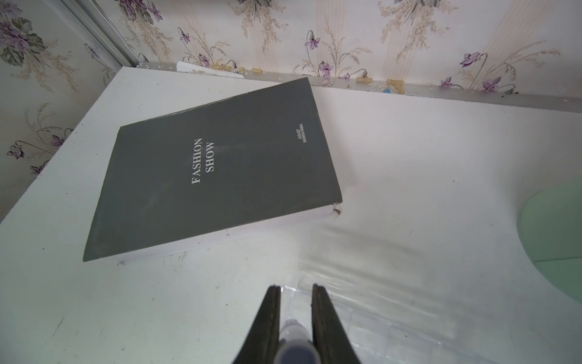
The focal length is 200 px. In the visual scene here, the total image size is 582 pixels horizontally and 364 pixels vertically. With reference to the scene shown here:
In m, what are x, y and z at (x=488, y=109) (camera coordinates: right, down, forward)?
(0.253, -0.086, 0.264)

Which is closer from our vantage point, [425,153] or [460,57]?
[425,153]

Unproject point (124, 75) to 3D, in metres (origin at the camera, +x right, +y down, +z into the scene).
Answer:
(-0.330, -0.191, 0.398)

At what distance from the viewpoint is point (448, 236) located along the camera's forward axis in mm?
210

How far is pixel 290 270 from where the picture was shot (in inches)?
8.54

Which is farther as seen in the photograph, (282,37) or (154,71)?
(154,71)

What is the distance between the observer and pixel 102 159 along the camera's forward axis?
316 millimetres

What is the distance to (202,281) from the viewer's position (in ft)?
0.736

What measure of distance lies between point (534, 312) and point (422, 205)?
11.6 cm

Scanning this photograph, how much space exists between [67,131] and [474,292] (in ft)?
2.128

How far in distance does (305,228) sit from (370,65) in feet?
0.842

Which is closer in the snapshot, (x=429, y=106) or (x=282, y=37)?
(x=429, y=106)

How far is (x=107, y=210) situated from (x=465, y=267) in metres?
0.379

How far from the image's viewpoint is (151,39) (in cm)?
39.2

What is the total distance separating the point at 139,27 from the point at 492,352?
0.638m

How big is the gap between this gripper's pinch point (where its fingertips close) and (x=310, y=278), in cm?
12.5

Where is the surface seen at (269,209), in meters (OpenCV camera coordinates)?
(-0.024, 0.027, 0.202)

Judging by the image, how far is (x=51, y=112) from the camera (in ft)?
1.177

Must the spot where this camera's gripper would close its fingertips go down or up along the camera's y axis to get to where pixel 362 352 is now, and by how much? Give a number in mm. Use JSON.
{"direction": "down", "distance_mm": 91}

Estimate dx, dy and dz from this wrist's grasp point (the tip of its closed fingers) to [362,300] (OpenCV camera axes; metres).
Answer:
(0.066, 0.057, 0.102)

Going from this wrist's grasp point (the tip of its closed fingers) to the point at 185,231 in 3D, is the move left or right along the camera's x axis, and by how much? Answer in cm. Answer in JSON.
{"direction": "left", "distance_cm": 11.0}

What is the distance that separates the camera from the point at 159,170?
0.793 feet

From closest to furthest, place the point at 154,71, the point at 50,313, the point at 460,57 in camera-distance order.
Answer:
the point at 50,313
the point at 460,57
the point at 154,71

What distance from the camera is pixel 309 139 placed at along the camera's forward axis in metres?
0.230

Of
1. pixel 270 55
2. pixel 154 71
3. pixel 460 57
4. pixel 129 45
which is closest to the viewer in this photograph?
pixel 460 57

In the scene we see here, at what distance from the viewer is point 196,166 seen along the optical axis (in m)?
0.236

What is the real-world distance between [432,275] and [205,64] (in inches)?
18.76
